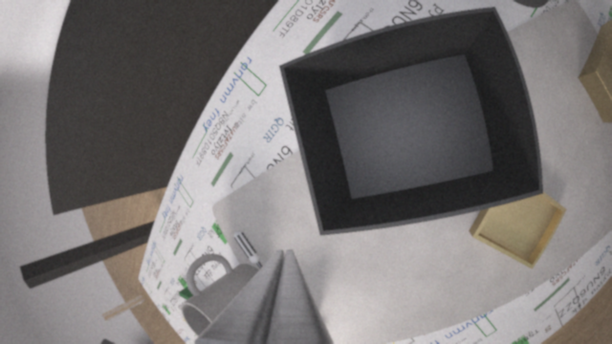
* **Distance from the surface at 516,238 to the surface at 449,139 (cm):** 12
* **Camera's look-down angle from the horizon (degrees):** 65
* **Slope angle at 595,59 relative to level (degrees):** 89
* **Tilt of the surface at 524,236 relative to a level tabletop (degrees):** 0
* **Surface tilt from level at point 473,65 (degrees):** 89
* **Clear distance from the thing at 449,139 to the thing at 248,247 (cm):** 14
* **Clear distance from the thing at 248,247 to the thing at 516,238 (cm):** 23
